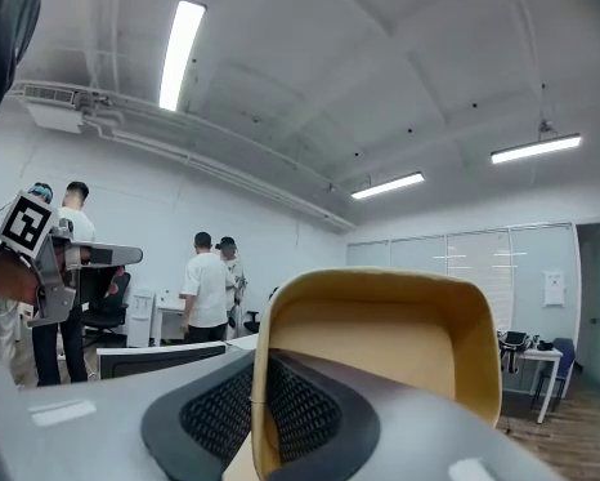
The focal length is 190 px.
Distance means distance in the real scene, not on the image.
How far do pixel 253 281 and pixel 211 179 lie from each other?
6.638 ft

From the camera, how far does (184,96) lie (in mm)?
2320

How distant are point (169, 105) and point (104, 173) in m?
1.668

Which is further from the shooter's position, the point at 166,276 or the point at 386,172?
the point at 386,172

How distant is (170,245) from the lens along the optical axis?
259.2cm

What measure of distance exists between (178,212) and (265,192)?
1.526 m

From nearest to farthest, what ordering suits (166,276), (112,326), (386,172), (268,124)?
(112,326) → (166,276) → (268,124) → (386,172)

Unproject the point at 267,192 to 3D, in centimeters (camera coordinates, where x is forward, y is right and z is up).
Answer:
(334.0, -56.6, 84.9)

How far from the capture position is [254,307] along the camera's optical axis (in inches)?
132.67

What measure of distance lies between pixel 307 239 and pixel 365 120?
262.7 centimetres

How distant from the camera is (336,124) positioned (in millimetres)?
3105

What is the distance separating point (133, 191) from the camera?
230.6cm

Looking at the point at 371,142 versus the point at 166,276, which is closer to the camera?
the point at 166,276

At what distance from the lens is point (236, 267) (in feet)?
7.853

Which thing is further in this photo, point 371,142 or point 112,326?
point 371,142

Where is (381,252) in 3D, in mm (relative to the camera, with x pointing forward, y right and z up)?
(4220, 1831, -237)

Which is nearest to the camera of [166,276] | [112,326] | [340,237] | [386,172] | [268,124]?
[112,326]

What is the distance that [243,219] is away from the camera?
3.497 m

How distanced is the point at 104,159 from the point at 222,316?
309.6 centimetres

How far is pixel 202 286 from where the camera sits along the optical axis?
4.993 ft

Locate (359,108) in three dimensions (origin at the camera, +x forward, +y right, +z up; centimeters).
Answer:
(272.7, 96.9, 204.1)

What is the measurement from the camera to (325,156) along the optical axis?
3.973 meters

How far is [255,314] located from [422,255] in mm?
3400
